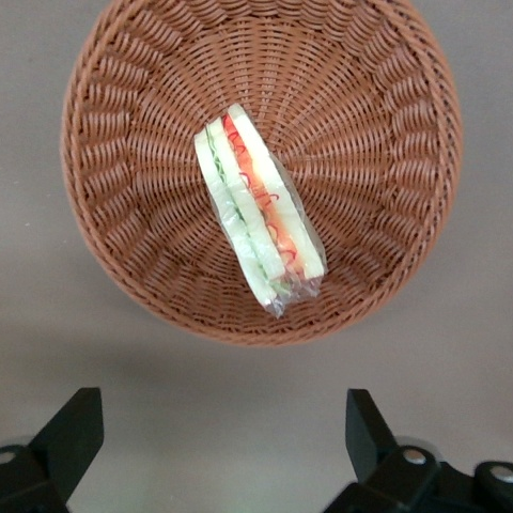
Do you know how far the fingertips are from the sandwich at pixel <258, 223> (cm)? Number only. 13.5
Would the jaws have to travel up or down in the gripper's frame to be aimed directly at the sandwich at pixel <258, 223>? up
